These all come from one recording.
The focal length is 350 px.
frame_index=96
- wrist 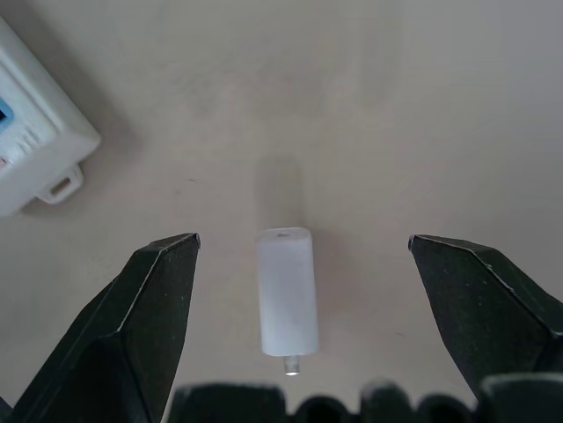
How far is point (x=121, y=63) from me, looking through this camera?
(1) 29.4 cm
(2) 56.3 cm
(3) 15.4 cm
(3) 15.4 cm
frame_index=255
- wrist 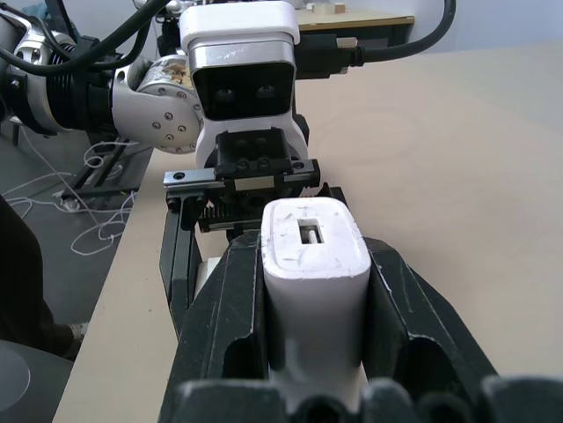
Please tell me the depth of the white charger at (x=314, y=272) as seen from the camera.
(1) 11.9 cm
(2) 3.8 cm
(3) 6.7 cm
(3) 6.7 cm
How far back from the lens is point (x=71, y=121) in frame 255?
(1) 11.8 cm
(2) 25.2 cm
(2) 25.2 cm
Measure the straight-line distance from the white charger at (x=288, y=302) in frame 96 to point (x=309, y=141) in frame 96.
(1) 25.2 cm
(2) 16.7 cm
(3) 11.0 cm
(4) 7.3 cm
(4) 7.3 cm
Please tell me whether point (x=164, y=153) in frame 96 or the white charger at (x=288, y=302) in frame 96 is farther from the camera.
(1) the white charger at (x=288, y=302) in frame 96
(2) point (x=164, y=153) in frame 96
(2) point (x=164, y=153) in frame 96
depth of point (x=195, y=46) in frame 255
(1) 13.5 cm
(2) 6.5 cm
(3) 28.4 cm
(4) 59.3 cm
(1) 13.5 cm
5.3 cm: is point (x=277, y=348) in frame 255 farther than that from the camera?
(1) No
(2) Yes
(2) Yes
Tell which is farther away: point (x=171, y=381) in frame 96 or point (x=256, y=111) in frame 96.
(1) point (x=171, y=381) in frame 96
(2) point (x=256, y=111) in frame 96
(2) point (x=256, y=111) in frame 96
